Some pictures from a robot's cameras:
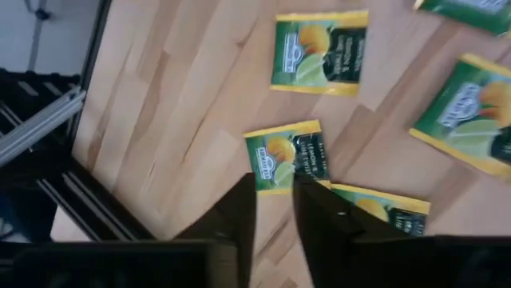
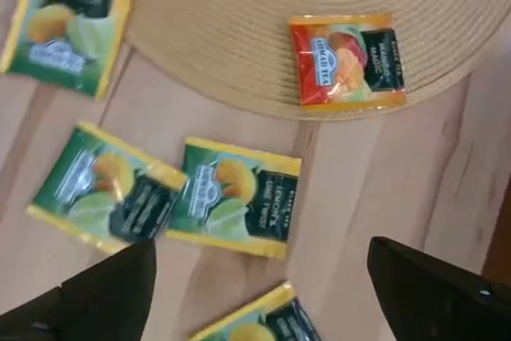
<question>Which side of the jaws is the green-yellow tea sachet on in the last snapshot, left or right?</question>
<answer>left</answer>
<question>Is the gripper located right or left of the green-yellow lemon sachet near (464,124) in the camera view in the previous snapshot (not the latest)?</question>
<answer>left</answer>
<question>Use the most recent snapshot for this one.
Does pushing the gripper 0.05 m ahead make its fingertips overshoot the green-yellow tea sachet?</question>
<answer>no</answer>
